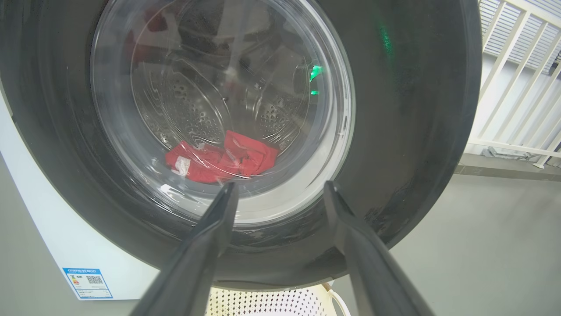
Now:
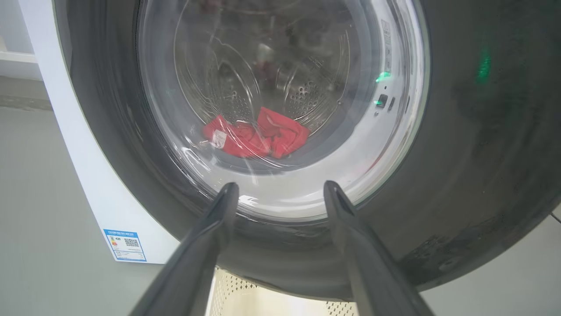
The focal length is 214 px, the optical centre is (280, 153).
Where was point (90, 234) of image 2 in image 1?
[48, 273]
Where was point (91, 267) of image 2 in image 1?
[50, 309]
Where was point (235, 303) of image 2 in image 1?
out of view
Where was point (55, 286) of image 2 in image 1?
out of view
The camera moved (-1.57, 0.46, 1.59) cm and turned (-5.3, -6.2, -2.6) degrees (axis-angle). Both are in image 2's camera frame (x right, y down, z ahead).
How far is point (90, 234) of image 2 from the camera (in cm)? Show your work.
In image 1: (48, 273)
Lens distortion: too large to triangulate
Estimated depth ≈ 52.6 cm
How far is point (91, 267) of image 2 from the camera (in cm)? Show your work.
In image 1: (50, 309)
Lens distortion: too large to triangulate
Estimated depth ≈ 46.2 cm
